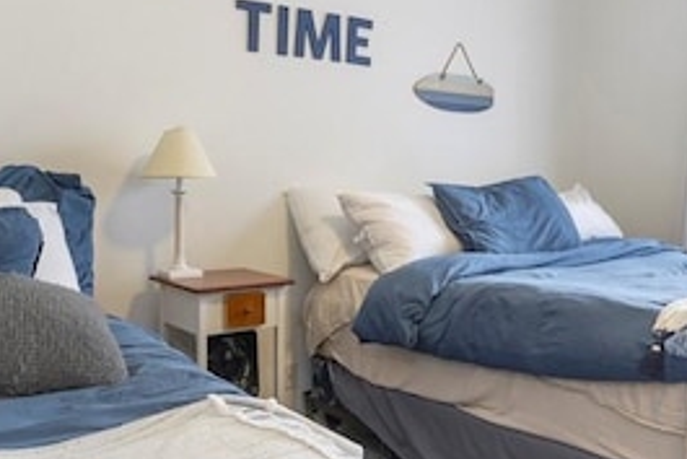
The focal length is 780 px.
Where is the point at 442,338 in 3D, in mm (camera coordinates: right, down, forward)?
(305, 331, 2410)

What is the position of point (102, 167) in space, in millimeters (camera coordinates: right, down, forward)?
(-849, -224, 2746)

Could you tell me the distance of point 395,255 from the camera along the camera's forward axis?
2.83 meters

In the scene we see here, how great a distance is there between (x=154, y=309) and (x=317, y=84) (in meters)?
1.13

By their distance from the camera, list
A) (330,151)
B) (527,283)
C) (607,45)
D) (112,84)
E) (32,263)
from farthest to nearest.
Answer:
(607,45), (330,151), (112,84), (527,283), (32,263)

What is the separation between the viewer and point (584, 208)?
11.6ft

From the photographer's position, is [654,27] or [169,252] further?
[654,27]

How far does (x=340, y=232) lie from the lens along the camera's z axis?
122 inches

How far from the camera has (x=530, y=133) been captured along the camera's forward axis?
13.2ft

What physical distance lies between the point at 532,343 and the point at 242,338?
47.1 inches

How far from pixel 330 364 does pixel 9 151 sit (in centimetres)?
139

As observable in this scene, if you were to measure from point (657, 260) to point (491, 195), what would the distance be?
0.68m

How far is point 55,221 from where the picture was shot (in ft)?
7.01

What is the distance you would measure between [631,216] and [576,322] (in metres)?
2.18

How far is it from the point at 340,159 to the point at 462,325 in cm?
120

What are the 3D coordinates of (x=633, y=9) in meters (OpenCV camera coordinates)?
(1.50, -1.14, 3.94)

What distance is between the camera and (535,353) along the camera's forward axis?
2.11 meters

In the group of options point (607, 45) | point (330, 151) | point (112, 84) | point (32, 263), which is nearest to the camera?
point (32, 263)

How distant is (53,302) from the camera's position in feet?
5.22

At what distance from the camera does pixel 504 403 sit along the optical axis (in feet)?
7.48

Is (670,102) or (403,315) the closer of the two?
(403,315)

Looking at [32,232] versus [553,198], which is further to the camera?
[553,198]

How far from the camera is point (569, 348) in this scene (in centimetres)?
202
